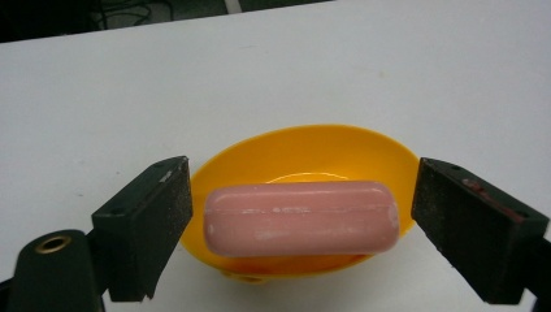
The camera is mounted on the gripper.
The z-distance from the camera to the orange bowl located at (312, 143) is 16.3 cm.
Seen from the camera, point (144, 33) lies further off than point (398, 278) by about 10.8 cm.
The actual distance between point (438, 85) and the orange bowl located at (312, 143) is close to 17.0 cm.
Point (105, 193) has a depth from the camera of 19.2 cm.
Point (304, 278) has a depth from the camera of 16.9 cm.
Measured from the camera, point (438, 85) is 25.8 cm away.
